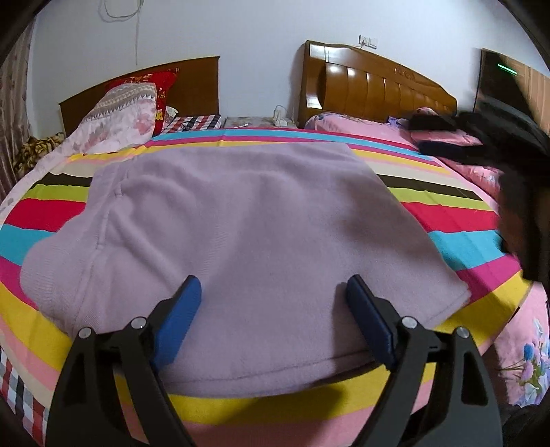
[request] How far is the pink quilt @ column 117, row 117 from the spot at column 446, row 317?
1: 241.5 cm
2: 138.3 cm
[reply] 2
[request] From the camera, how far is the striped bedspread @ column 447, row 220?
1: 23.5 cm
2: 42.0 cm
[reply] 1
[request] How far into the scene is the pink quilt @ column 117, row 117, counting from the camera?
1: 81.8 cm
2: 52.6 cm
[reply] 1
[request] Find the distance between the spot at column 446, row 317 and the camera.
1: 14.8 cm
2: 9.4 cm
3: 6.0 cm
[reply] 2
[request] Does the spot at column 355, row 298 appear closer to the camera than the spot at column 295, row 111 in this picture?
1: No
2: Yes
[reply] 2
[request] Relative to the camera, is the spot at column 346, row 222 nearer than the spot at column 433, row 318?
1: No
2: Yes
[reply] 1
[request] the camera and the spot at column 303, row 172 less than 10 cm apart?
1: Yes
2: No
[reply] 2
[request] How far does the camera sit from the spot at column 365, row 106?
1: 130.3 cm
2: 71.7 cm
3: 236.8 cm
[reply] 1
